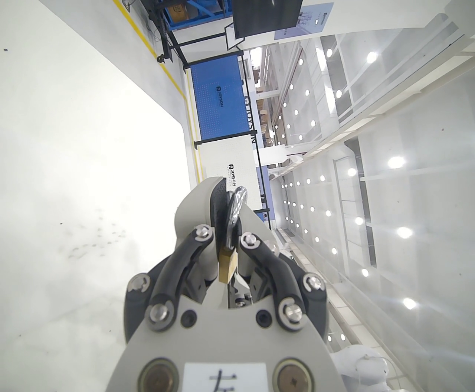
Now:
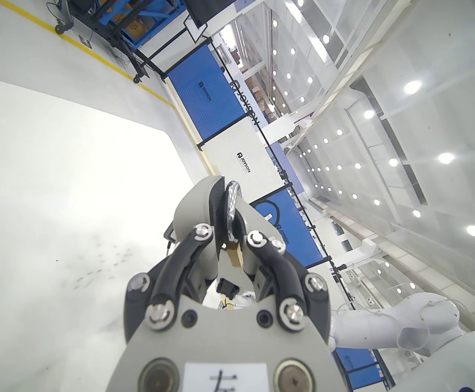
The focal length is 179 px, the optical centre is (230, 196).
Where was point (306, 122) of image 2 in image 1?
[297, 158]
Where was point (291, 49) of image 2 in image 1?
[306, 90]
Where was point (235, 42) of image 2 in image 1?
[260, 62]
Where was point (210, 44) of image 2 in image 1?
[240, 56]
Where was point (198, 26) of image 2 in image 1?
[236, 37]
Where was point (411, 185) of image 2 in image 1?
[367, 245]
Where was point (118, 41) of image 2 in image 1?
[158, 17]
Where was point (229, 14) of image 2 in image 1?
[266, 38]
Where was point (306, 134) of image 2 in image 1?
[293, 169]
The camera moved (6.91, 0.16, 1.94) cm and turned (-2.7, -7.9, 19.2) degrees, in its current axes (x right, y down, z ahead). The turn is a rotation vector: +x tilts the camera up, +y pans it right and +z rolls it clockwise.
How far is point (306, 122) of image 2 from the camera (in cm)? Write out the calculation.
In image 1: (297, 158)
Lens distortion: small
Corrected for the turn = (297, 158) rotated by (2.7, 7.9, -19.2) degrees = (308, 121)
Disparity in x = 308 - 306 = 2 px, too small to triangulate
Depth ~ 543.4 cm
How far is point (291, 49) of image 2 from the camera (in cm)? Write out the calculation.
In image 1: (306, 90)
Lens distortion: too large to triangulate
Depth ~ 466.5 cm
